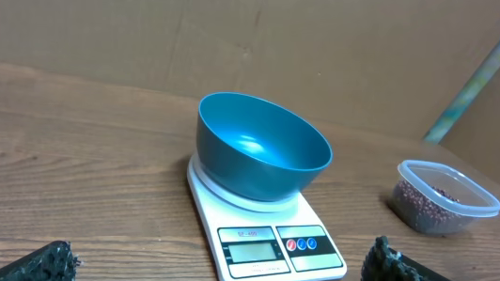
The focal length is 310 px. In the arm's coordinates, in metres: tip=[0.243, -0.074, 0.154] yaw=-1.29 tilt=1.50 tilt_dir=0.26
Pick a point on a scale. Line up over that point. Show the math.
Scale: at (273, 248)
Spot straight below the gripper: below the image
Error right in the image ≈ 0.105 m
Error up in the image ≈ 0.158 m
Image right, in the arm's axes = (cos(yaw), sin(yaw)) = (cos(-1.29), sin(-1.29)) = (0.277, -0.961)
Image up, in the arm's axes = (-sin(yaw), cos(yaw)) = (0.961, 0.277)
Move = error right × image right + error up × image up = 0.105 × (0.277, -0.961) + 0.158 × (0.961, 0.277) = (0.181, -0.057) m
Goal = tip + move = (0.243, -0.074) + (0.181, -0.057) = (0.424, -0.131) m
Distance to move = √(0.181² + (-0.057)²) = 0.190 m
Lined up before the move (within 0.02 m)? 0.190 ≥ 0.02, so no
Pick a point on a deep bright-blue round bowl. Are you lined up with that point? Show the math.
Deep bright-blue round bowl: at (246, 131)
Spot straight below the gripper: below the image
Error right in the image ≈ 0.069 m
Error up in the image ≈ 0.329 m
Image right, in the arm's axes = (cos(yaw), sin(yaw)) = (cos(-1.29), sin(-1.29)) = (0.277, -0.961)
Image up, in the arm's axes = (-sin(yaw), cos(yaw)) = (0.961, 0.277)
Move = error right × image right + error up × image up = 0.069 × (0.277, -0.961) + 0.329 × (0.961, 0.277) = (0.335, 0.025) m
Goal = tip + move = (0.243, -0.074) + (0.335, 0.025) = (0.578, -0.049) m
Distance to move = √(0.335² + 0.025²) = 0.336 m
Lined up (within 0.02 m)? 0.336 ≥ 0.02, so no
